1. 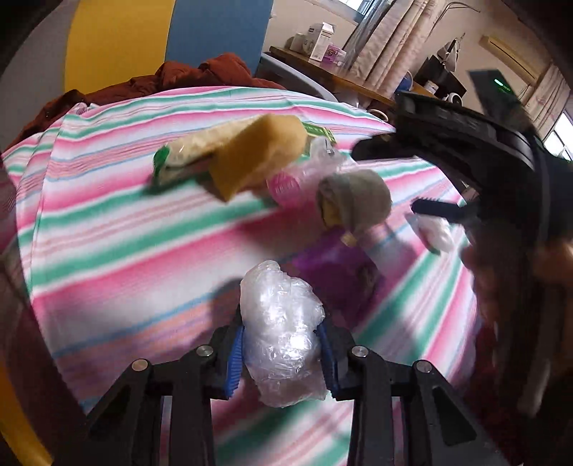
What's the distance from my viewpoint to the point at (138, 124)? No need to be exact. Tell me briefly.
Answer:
Estimated at 182 mm.
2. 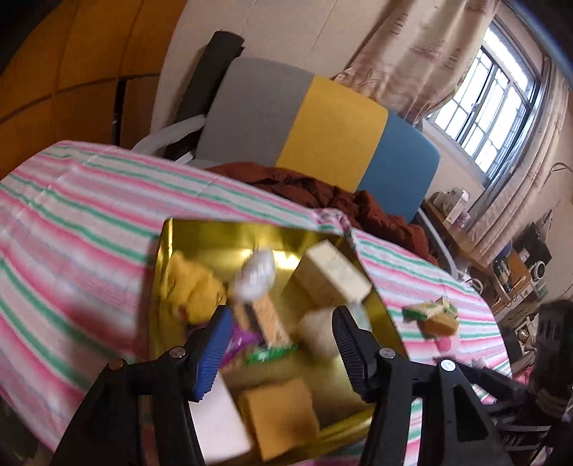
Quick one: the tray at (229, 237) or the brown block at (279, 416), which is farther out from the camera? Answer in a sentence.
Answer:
The tray sits farther back.
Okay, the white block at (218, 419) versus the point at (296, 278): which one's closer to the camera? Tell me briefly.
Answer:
The white block at (218, 419).
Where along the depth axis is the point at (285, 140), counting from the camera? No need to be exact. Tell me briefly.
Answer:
Close to 854 mm.
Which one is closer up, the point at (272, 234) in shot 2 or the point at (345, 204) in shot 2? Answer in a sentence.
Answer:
The point at (272, 234) in shot 2 is in front.
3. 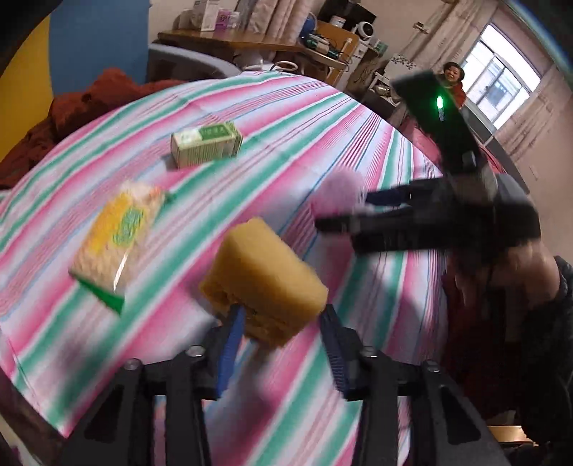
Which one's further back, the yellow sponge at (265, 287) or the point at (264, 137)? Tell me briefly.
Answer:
Probably the point at (264, 137).
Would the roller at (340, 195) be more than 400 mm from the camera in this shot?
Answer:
no
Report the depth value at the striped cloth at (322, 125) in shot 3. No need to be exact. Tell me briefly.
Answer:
Roughly 322 mm.
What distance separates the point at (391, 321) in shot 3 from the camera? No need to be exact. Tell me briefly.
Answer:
184 mm or so.
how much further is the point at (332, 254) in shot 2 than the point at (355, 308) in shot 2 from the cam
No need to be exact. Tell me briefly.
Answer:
Around 40 mm, I think.
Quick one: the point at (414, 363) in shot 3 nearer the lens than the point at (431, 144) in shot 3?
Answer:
yes
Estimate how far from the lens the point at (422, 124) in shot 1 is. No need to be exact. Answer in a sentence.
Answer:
The camera is 81 mm from the point at (422, 124) in shot 1.
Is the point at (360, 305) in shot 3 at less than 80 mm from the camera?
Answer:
no
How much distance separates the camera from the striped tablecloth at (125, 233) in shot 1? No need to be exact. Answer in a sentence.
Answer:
It's roughly 124 mm from the lens.
